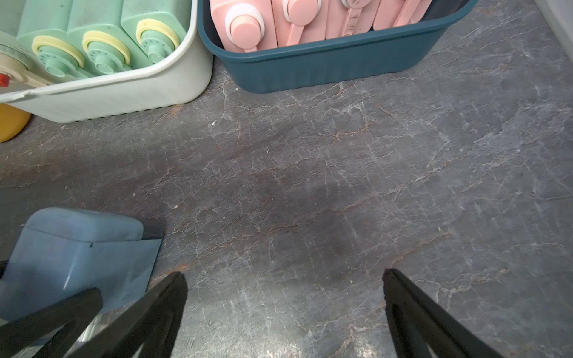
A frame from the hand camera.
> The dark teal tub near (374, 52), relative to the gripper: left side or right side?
right
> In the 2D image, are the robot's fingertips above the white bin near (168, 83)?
no
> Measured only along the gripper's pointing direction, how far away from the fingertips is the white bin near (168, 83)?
15.5cm
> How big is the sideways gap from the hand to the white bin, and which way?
left 11.7cm
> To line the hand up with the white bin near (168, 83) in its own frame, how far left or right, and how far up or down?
left 11.7cm; up 7.3cm
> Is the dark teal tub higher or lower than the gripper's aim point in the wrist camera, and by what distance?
up 9.8cm
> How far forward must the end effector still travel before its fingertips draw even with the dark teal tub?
14.6cm
